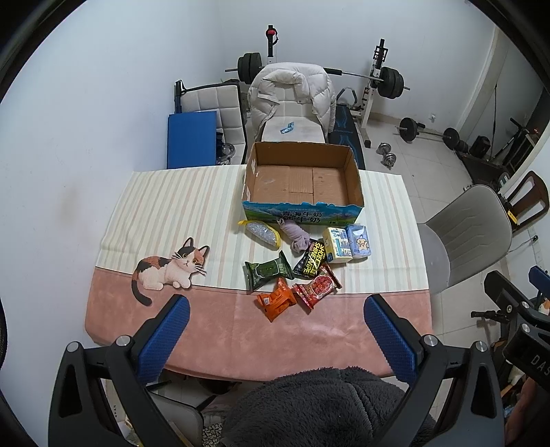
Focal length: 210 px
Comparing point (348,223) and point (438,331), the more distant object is point (438,331).
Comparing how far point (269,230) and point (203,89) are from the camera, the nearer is point (269,230).
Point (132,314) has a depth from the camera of 47.6 centimeters.
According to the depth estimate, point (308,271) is 52.8 centimeters from the camera.
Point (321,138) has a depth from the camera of 119.5 centimeters.
